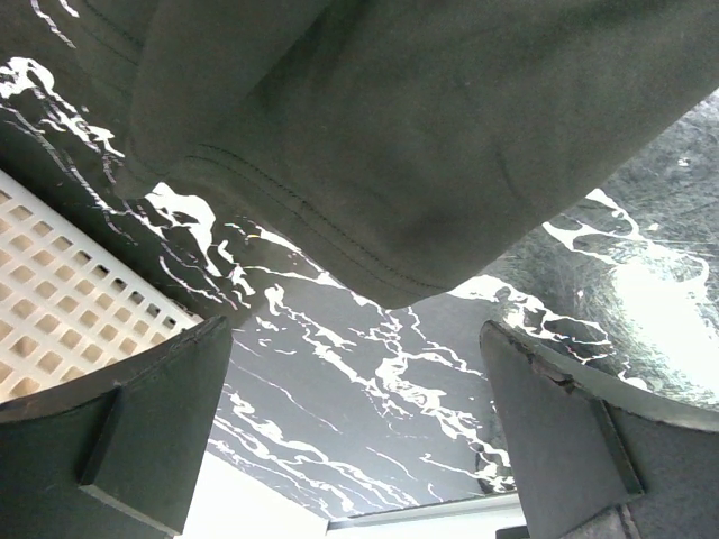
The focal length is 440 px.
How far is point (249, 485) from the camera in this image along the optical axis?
427mm

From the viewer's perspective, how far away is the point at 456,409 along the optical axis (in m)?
0.264

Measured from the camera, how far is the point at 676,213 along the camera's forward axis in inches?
6.03

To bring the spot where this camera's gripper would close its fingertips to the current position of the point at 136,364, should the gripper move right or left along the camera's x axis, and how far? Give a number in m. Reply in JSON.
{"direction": "left", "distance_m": 0.049}

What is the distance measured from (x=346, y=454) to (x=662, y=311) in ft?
0.795

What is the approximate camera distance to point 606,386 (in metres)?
0.089

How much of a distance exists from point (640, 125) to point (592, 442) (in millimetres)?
103

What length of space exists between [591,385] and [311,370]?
0.201 meters

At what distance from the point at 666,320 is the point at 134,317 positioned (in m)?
0.245

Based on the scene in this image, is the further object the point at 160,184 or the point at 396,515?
the point at 396,515

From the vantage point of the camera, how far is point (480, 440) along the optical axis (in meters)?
0.281

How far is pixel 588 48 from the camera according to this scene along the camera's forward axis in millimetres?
123

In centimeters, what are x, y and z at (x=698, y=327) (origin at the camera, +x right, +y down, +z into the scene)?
(14.3, 2.3, 18.3)

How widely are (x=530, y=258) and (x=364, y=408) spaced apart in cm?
15.8

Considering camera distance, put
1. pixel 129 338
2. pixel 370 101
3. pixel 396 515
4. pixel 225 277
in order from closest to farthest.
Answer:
pixel 370 101
pixel 129 338
pixel 225 277
pixel 396 515

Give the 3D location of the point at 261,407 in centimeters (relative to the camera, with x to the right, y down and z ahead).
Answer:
(-7.3, 9.7, 31.8)

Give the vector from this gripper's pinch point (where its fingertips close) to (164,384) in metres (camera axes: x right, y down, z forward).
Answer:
(-0.043, 0.006, -0.050)

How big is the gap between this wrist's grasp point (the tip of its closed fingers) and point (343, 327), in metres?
0.089

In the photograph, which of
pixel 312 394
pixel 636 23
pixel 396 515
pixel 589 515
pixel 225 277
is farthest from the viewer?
pixel 396 515

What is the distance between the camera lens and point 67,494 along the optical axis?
0.068m

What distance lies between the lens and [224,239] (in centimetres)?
21.3

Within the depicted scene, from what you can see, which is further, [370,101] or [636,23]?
[370,101]

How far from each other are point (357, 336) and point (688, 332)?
0.499ft

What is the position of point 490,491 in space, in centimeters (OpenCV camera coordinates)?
(9.6, 16.3, 32.4)

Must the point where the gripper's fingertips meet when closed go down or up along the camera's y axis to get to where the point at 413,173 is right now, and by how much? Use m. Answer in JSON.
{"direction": "up", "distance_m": 0.056}

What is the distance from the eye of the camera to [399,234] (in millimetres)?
178

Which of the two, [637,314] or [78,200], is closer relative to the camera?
[637,314]
